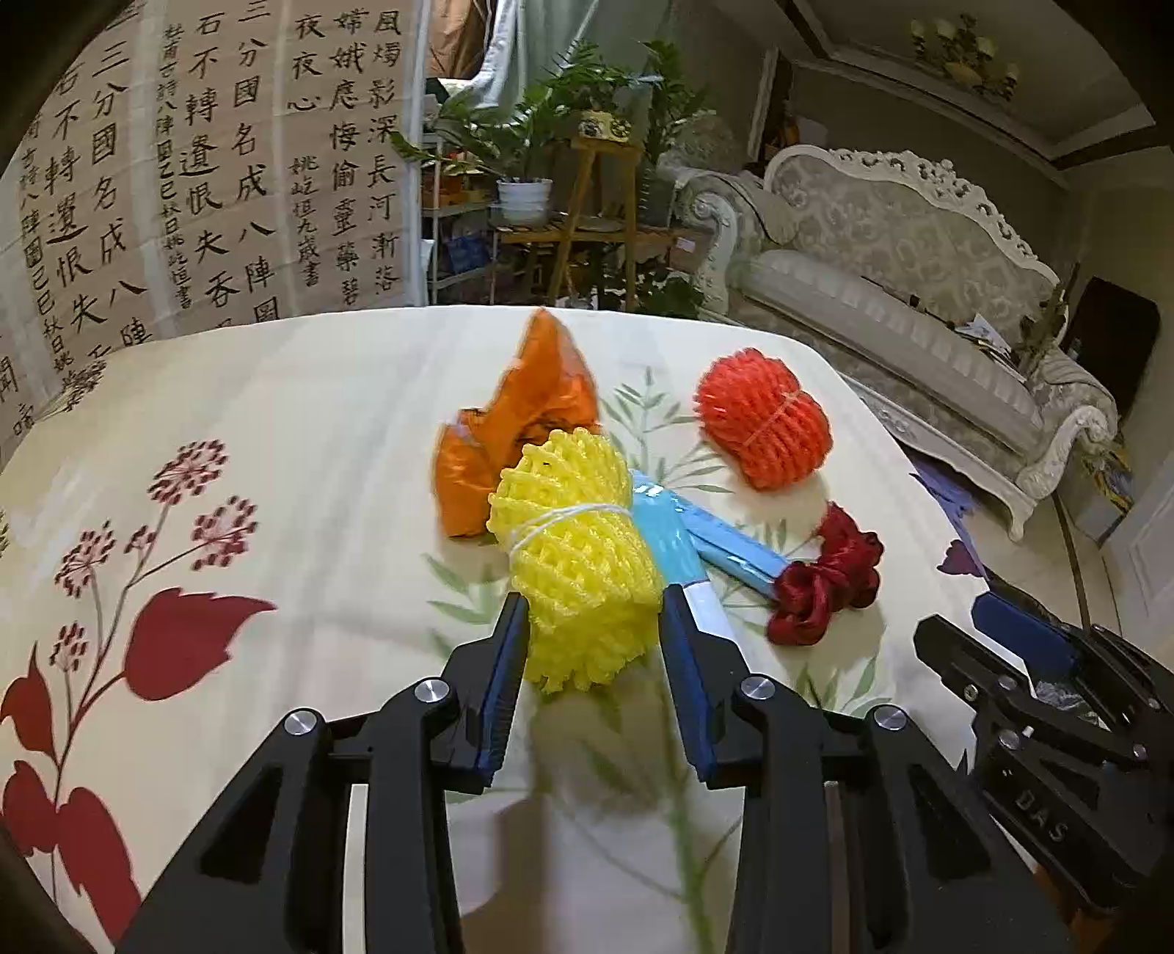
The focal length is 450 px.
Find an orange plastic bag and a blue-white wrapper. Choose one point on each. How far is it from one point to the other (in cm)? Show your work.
Orange plastic bag: at (529, 419), depth ~ 16.6 cm
Blue-white wrapper: at (683, 544), depth ~ 17.3 cm
Difference in the image plane ~ 7.6 cm
Depth difference = 17.3 - 16.6 = 0.7 cm
Distance = sqrt(difference in the image plane**2 + depth difference**2) = sqrt(7.6**2 + 0.7**2) = 7.6 cm
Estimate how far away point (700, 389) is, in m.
0.23
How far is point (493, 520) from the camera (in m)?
0.14
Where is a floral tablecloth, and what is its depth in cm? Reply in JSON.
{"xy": [294, 441], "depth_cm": 19.9}
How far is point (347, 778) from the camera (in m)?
0.06
